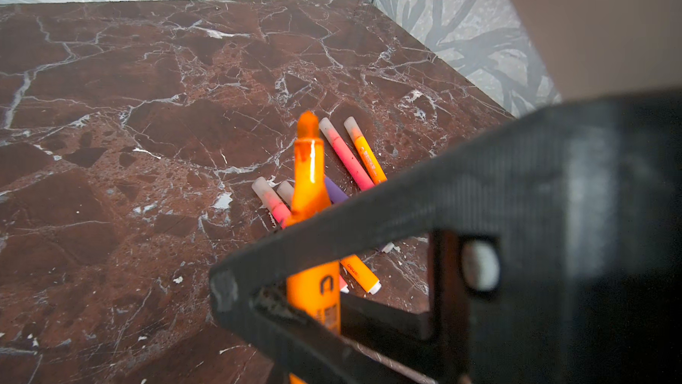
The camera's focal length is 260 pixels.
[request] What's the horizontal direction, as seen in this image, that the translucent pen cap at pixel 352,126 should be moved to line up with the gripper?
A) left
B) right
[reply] A
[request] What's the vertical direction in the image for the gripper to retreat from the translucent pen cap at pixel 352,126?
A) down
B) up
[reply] A
